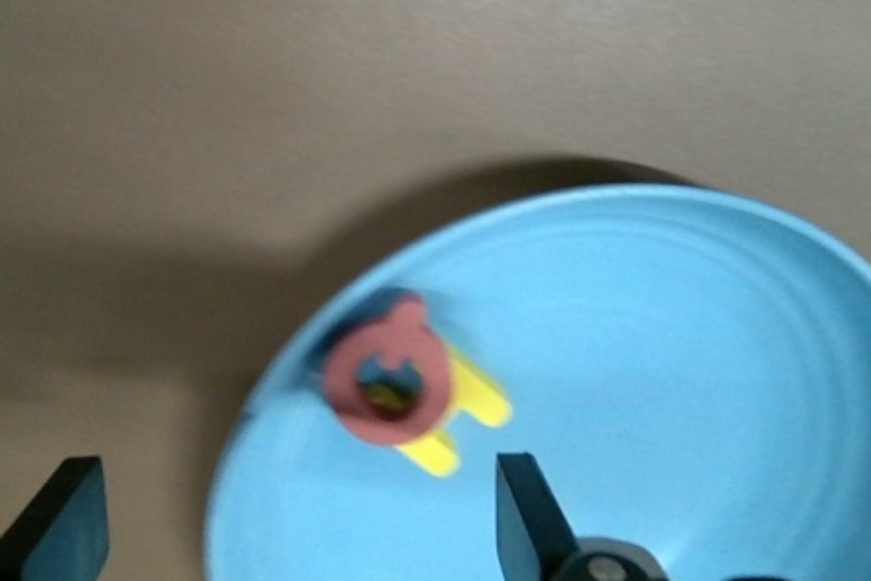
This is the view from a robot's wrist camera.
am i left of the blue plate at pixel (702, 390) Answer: Yes.
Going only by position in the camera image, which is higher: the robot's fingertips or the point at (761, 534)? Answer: The robot's fingertips.
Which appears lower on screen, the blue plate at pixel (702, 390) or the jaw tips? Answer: The jaw tips.
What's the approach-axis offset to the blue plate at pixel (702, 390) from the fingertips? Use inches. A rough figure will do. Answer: 2 in.
